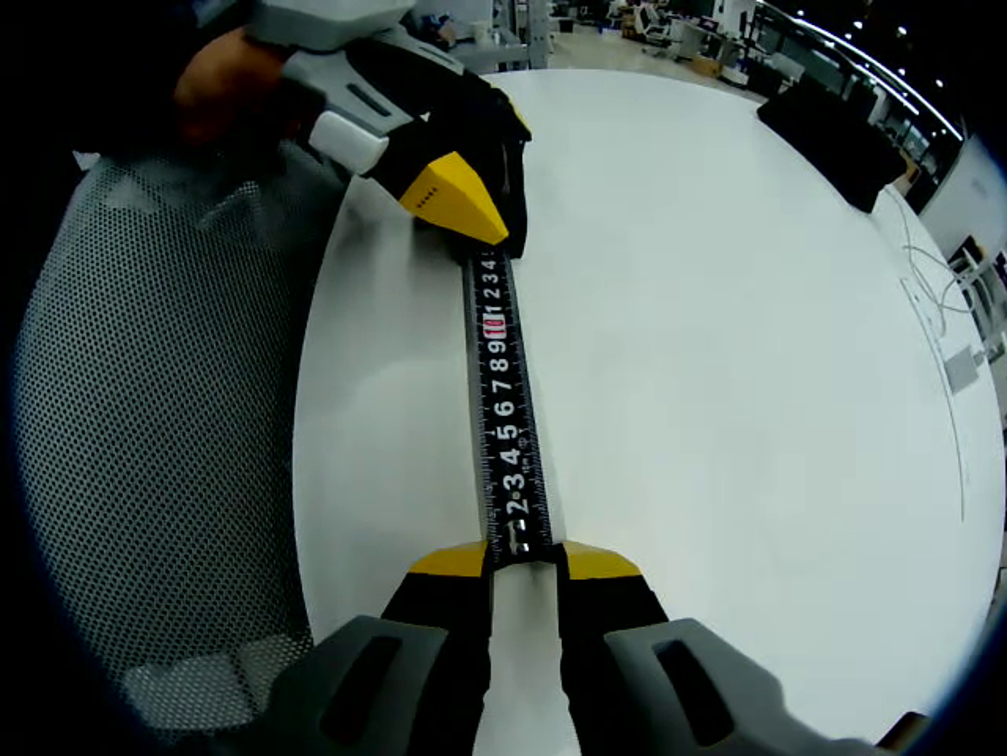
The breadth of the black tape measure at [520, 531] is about 0.9 in.
